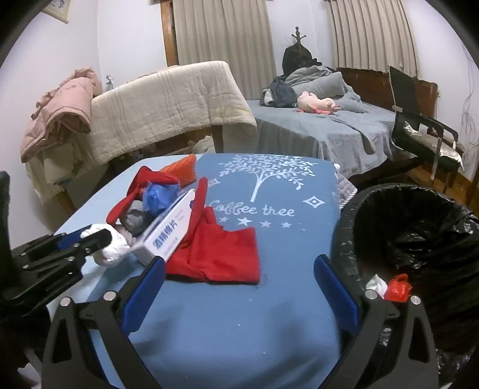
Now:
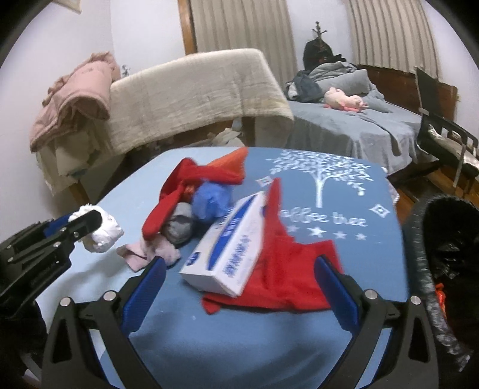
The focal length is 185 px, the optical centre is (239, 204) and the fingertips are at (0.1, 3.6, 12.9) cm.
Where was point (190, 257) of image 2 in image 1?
[138, 240]
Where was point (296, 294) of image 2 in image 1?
[212, 268]
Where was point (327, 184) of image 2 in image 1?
[267, 181]
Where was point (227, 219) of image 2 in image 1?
[166, 210]
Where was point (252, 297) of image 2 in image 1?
[174, 267]
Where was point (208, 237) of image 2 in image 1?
[152, 224]
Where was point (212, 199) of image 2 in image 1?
[155, 195]
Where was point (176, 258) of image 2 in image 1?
[132, 242]
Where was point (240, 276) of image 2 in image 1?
[166, 250]
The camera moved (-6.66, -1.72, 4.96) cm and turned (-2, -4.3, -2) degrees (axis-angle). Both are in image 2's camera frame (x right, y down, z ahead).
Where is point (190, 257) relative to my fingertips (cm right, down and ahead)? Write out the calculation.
Same point in image 1: (138, 240)
Lens distortion: too large to triangulate
Depth ≈ 16.6 cm
Right of the camera ≈ -4.7 cm
Down from the camera ≈ 5.1 cm
Offset = (right, down, depth) - fingertips = (-4.7, 5.1, 16.6) - (0.1, 3.6, 12.9) = (-4.8, 1.5, 3.7) cm
Is that point where the fingertips would close? no
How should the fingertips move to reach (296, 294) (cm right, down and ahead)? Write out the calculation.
Same point in image 1: (212, 268)
Lens distortion: too large to triangulate
Depth ≈ 13.9 cm
Right of the camera ≈ 4.8 cm
Down from the camera ≈ 7.8 cm
Offset = (right, down, depth) - fingertips = (4.8, 7.8, 13.9) - (0.1, 3.6, 12.9) = (4.7, 4.2, 1.0) cm
Is that point where the fingertips would close? no
